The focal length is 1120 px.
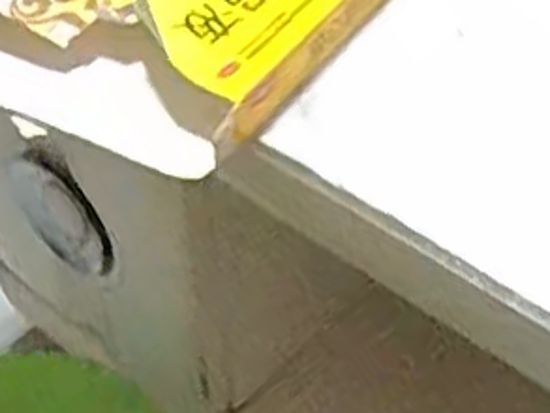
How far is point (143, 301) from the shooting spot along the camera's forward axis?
0.762 metres

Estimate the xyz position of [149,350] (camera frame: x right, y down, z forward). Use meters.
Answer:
(-0.086, 0.098, 0.773)

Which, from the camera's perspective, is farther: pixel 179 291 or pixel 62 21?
pixel 179 291

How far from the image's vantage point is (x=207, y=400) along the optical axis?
77.4 centimetres

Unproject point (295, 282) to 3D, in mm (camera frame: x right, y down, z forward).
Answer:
(13, 49, 740)

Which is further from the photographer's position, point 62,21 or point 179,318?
point 179,318

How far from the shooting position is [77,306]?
0.774 m

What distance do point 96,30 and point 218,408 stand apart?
337 mm

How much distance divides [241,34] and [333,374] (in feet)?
1.035

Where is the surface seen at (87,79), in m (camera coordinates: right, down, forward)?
(-0.089, -0.060, 0.523)

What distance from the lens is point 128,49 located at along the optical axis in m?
0.521

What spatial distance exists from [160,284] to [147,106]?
27.3 cm

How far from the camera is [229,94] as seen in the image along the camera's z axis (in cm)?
47.0

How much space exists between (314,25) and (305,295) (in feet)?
0.891

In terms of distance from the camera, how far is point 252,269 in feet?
2.430

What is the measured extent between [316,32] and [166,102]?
0.076m

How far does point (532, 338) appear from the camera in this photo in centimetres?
46.4

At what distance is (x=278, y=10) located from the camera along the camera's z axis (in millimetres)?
519

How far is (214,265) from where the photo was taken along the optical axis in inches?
29.29

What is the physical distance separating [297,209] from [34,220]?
297mm
